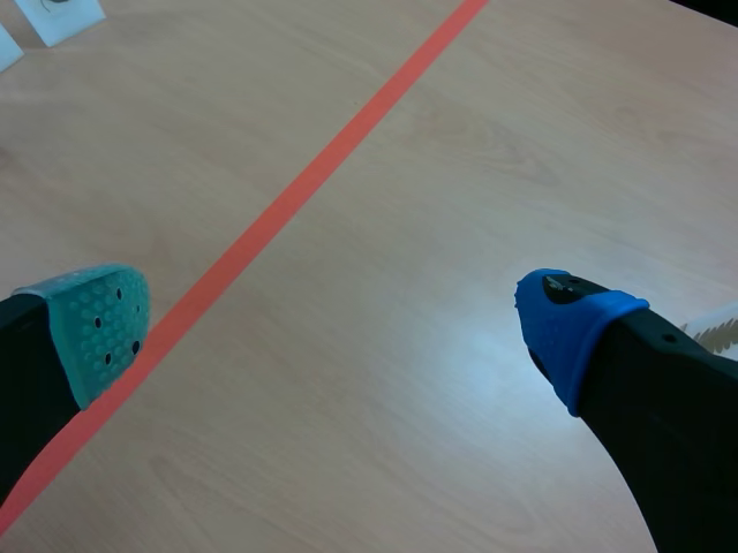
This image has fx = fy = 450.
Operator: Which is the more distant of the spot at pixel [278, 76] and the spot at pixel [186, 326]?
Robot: The spot at pixel [278, 76]
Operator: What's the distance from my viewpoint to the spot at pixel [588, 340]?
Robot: 8.6 cm
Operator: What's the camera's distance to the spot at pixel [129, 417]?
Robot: 28.1 cm
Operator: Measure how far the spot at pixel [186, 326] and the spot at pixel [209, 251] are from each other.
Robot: 5.8 cm
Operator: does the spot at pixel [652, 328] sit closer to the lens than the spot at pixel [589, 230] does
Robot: Yes
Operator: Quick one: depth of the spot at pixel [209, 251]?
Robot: 33.2 cm
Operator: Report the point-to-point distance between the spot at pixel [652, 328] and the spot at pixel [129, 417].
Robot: 29.9 cm
